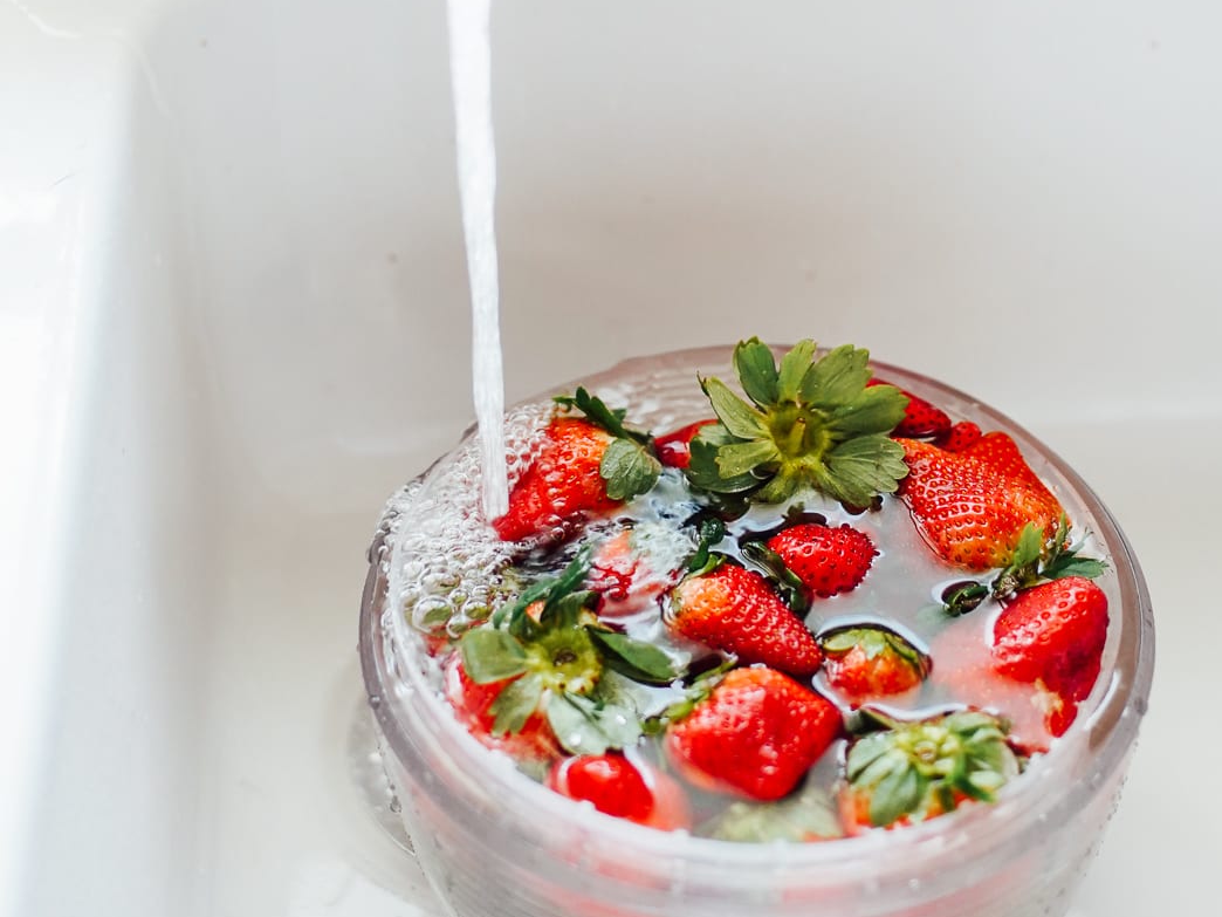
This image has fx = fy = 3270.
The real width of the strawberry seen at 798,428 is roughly 4.2 cm.
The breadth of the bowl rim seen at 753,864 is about 19.1 cm.
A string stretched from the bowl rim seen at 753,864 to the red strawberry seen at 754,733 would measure 3.6 cm.
